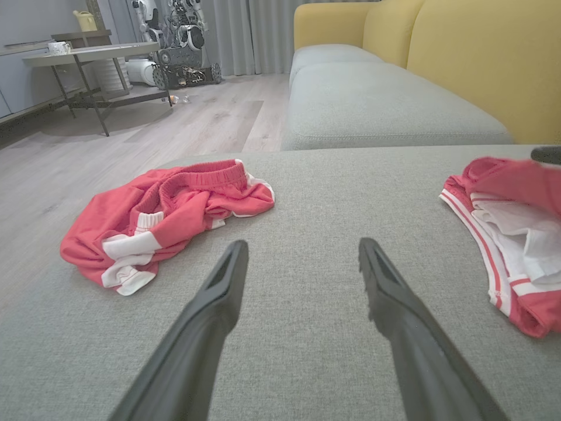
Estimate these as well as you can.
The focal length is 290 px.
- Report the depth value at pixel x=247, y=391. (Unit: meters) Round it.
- 0.18 m
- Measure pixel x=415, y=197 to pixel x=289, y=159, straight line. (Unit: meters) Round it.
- 0.21 m
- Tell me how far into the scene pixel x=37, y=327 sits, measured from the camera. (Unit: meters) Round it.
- 0.24 m
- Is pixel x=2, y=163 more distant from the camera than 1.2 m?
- Yes
